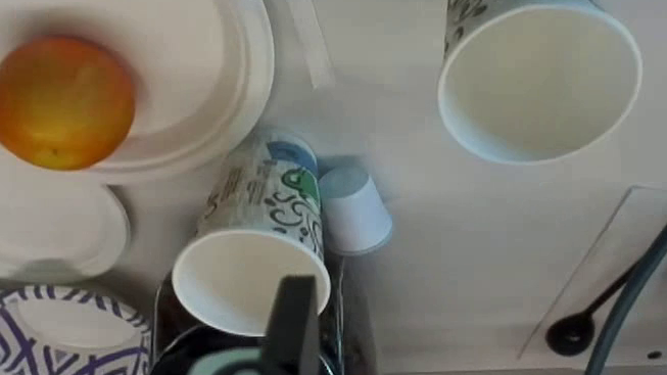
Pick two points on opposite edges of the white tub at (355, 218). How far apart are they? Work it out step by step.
Actual size: about 6.5 cm
Edge pixels: (350, 165), (362, 255)
Size in pixels = sqrt((362 - 350)^2 + (255 - 165)^2) = 91 px
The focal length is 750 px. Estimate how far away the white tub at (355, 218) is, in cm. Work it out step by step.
Distance = focal length * actual size / size in pixels = 750 * 6.5 / 91 = 53.6 cm
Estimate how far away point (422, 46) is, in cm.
44.2
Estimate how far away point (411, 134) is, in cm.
49.2
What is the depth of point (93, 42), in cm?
41.9
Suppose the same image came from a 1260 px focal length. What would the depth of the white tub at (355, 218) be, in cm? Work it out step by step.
Distance = focal length * actual size / size in pixels = 1260 * 6.5 / 91 = 90.0 cm
